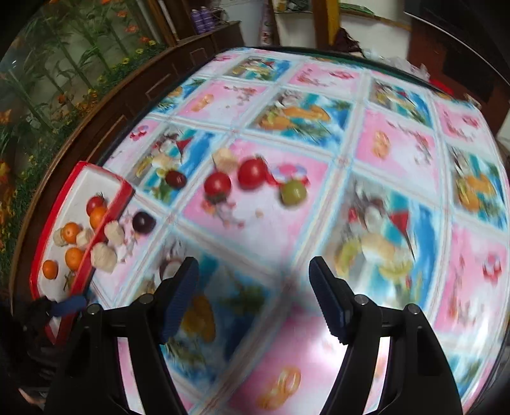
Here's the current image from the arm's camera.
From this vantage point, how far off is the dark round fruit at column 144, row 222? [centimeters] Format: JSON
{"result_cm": 19.0}
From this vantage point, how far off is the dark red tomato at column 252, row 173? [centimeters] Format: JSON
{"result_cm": 18.0}
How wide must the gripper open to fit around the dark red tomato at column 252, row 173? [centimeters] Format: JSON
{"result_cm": 2.9}
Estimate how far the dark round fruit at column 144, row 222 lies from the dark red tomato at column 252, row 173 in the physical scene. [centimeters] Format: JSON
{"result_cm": 12.7}
